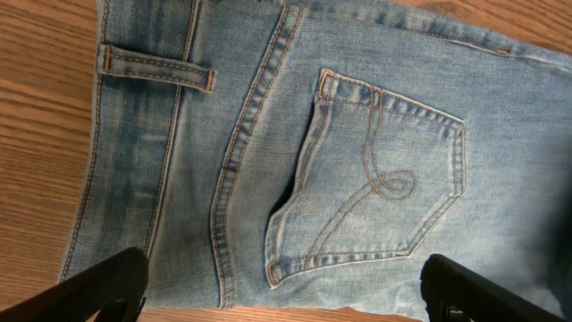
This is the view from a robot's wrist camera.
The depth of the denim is 6.9 in.
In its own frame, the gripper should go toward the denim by 1.1 in right and 0.3 in up.
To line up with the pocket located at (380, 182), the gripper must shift right.
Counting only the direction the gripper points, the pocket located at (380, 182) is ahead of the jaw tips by 4.2 in.
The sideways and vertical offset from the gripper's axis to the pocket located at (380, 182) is 2.6 in right and 1.2 in down.
